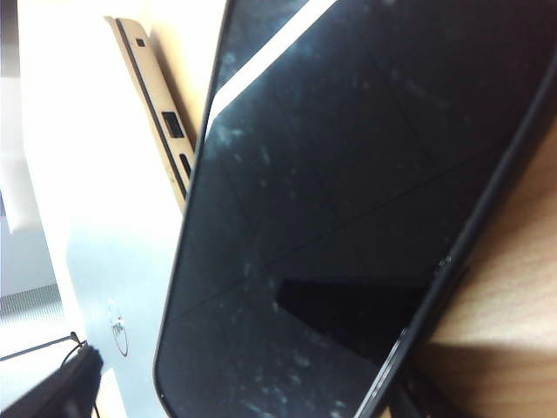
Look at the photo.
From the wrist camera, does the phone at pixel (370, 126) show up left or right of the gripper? That's right.
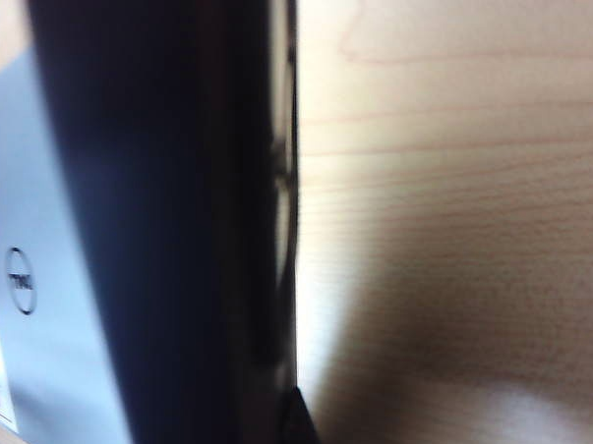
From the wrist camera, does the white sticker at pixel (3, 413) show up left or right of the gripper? That's left.
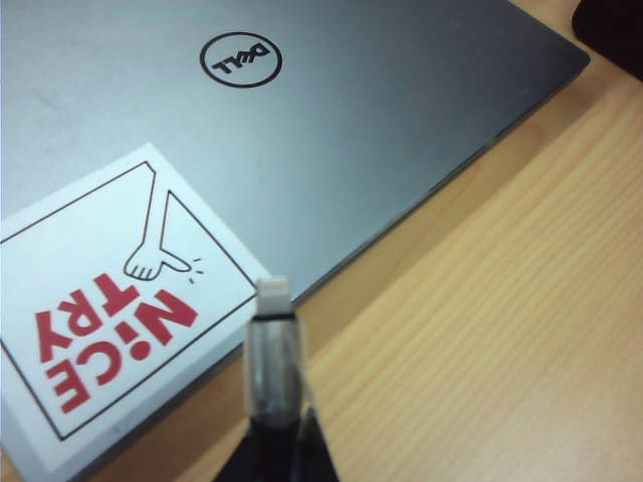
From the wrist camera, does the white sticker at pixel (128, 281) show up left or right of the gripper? That's left.
